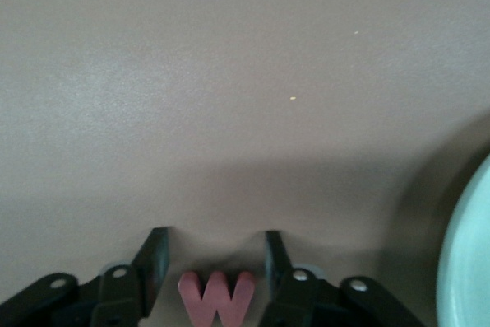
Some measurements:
Q1. depth from camera for the blue plate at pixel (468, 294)
Give it in millimetres. Reply in plain English.
A1. Its depth is about 143 millimeters.

Q2. Is the tool tip left of the blue plate?
A2. yes

Q3. Along the gripper frame's vertical axis, how far is the blue plate from where the gripper points? Give it in millimetres. Reply in plain English.
A3. 12 millimeters down in the wrist view.

